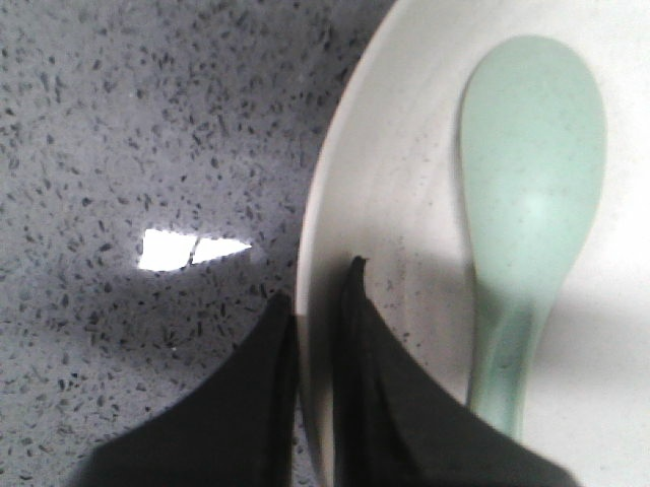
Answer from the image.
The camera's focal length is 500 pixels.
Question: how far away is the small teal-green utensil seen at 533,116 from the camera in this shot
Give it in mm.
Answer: ~135 mm

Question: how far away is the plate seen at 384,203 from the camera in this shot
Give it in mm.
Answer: ~135 mm

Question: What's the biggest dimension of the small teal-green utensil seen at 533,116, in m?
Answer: ~0.089 m

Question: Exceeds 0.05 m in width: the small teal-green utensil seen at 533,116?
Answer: Nope

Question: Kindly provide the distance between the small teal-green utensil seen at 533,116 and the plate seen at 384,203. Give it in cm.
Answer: ~4.7 cm

